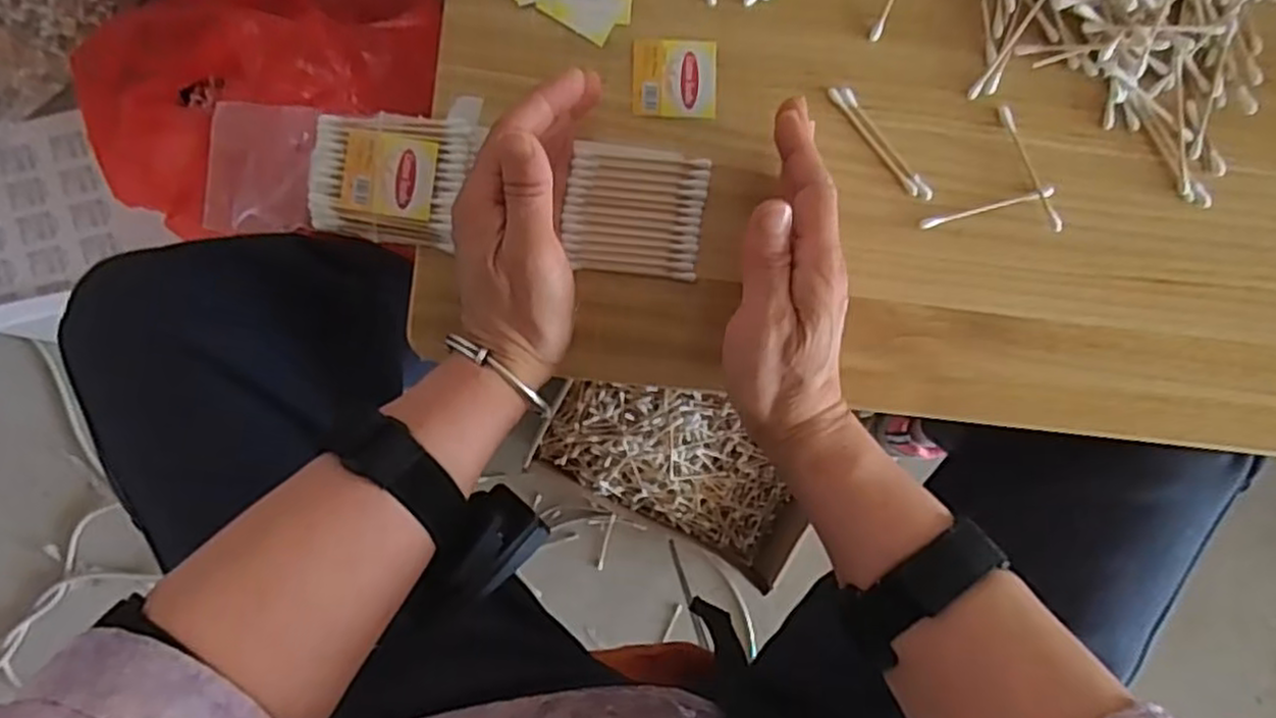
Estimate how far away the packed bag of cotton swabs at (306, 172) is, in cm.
38.7
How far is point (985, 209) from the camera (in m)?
0.40
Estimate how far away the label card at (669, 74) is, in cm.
40.0
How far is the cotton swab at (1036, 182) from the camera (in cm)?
40.4
